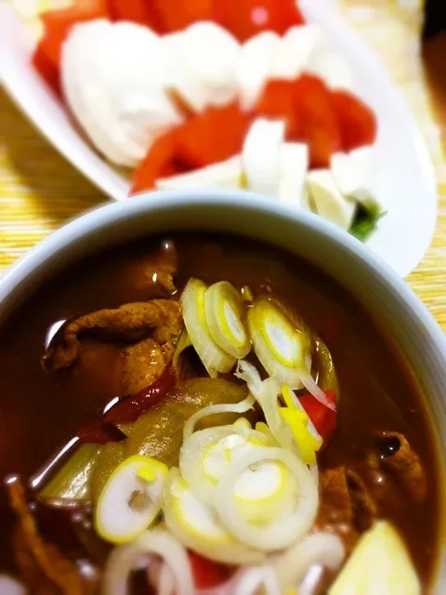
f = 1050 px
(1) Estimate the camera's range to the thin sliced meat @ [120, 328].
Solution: 28.0 cm
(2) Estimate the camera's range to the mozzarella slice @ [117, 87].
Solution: 37.0 cm
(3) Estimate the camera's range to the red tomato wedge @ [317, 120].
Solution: 37.3 cm
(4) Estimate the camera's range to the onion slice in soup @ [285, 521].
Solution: 26.2 cm
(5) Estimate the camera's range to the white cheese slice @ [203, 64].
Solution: 37.4 cm
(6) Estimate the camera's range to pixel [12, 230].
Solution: 34.7 cm
